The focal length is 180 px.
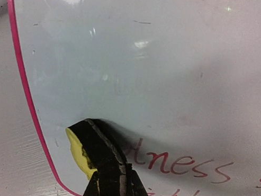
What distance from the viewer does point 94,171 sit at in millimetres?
90

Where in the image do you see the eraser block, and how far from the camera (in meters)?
(76, 150), 0.102 meters

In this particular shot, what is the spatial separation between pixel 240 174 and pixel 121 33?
0.401ft

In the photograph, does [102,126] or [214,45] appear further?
[102,126]

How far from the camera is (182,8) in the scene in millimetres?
73

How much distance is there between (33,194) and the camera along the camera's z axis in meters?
0.193

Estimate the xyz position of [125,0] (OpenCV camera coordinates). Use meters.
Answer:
(-0.002, -0.045, 0.076)

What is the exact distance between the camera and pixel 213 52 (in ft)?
0.259

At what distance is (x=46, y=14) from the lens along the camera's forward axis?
0.088 meters

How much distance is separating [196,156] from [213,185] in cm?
3.7

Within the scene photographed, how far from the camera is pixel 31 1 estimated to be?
8.5 cm

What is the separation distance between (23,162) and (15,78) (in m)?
0.137

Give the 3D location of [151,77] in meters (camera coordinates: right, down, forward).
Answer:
(0.011, -0.010, 0.092)

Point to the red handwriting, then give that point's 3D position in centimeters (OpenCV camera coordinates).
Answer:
[176,162], at (3.1, 4.4, 11.6)

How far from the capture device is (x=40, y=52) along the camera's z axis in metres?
0.101

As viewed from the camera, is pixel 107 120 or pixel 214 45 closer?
pixel 214 45

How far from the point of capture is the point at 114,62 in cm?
9.3

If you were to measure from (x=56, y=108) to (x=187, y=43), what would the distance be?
0.094 m

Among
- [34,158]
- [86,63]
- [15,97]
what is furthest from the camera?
[15,97]
